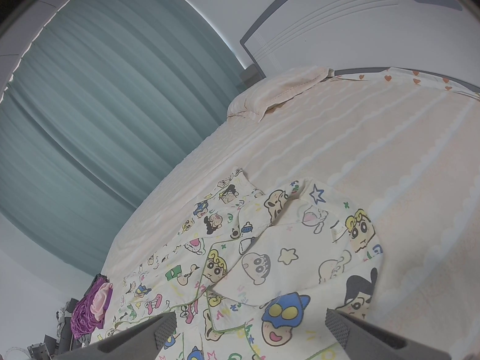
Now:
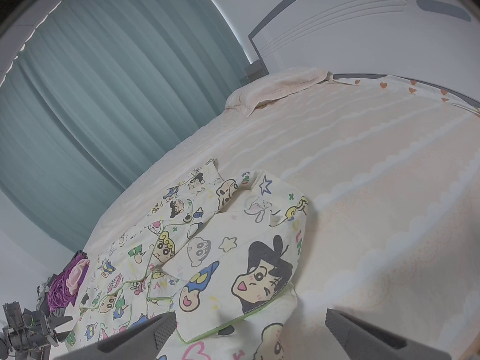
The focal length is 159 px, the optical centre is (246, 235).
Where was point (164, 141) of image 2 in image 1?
[169, 156]
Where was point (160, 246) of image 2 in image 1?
[210, 266]
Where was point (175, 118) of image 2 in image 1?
[178, 132]
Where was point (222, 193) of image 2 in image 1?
[271, 204]
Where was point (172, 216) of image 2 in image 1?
[209, 232]
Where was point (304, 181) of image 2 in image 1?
[354, 186]
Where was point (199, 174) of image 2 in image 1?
[231, 186]
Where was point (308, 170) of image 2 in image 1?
[354, 175]
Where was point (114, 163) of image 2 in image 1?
[122, 183]
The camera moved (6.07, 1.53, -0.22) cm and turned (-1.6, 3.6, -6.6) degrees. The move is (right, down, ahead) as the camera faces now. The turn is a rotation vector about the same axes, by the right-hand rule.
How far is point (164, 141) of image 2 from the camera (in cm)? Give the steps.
Match in image 1: (169, 156)
Lens distortion: too large to triangulate
Depth by eye ≈ 127.6 cm
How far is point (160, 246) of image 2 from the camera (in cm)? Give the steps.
Match in image 1: (210, 266)
Lens distortion: too large to triangulate
Depth by eye ≈ 22.1 cm
